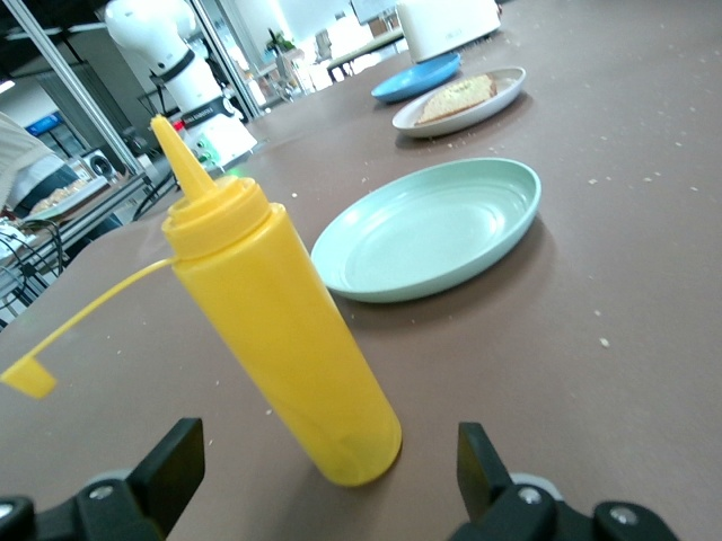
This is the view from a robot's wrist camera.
<question>Tell me the distance between the camera and point [520, 364].</question>
<answer>Roughly 0.232 m from the viewpoint.</answer>
<question>Tell me the distance between the camera and the mint-green plate at [434, 231].</question>
<answer>Roughly 0.381 m from the viewpoint.</answer>
<question>Tell me the distance between the camera and the beige plate at [501, 96].</question>
<answer>Roughly 0.557 m from the viewpoint.</answer>
<question>Tell me the distance between the camera and the yellow squeeze bottle at [288, 339].</question>
<answer>Roughly 0.165 m from the viewpoint.</answer>
<question>Tell me the distance between the camera and point [302, 512].</question>
<answer>Roughly 0.213 m from the viewpoint.</answer>
<question>Tell me the distance between the camera and point [658, 51].</question>
<answer>Roughly 0.529 m from the viewpoint.</answer>
